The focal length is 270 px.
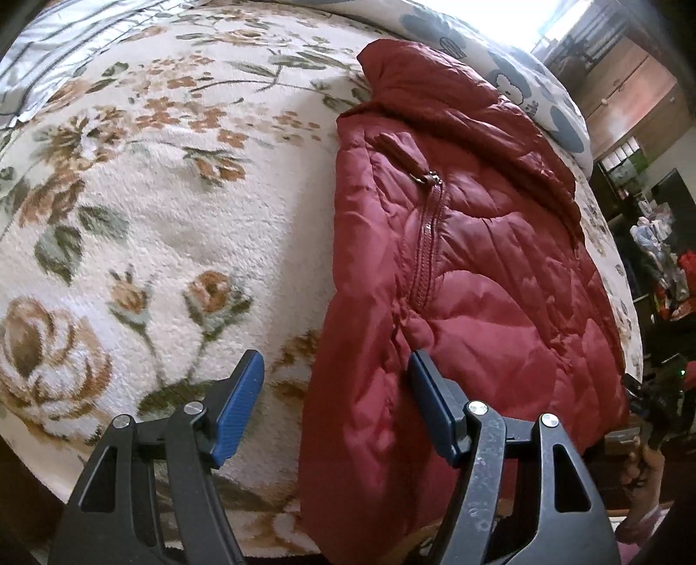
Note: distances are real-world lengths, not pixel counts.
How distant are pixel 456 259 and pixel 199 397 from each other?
17.9 cm

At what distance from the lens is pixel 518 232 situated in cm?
21.2

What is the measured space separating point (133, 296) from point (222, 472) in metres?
0.11

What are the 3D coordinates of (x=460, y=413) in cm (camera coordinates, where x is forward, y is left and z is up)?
(7.1, -4.0, -4.1)

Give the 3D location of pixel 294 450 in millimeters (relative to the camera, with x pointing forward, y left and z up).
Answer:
(118, 20, -86)

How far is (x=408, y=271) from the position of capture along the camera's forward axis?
14.3 cm

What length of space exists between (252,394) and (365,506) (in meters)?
0.06

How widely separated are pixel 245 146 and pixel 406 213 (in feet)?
0.47

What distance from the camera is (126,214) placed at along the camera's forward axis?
14.1 cm

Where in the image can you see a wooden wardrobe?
[631, 96]

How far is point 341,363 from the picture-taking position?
0.318 ft

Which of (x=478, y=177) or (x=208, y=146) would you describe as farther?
(x=478, y=177)

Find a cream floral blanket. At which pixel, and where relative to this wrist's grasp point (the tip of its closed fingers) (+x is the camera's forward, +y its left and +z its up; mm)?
(165, 209), offset (22, 115, 87)

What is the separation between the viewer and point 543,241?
239mm

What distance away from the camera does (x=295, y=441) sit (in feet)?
0.40

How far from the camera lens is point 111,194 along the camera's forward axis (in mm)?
141

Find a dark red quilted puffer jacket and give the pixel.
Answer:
[470,270]

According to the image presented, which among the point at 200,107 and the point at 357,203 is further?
the point at 200,107

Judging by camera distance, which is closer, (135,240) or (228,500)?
(228,500)

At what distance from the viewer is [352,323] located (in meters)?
0.10
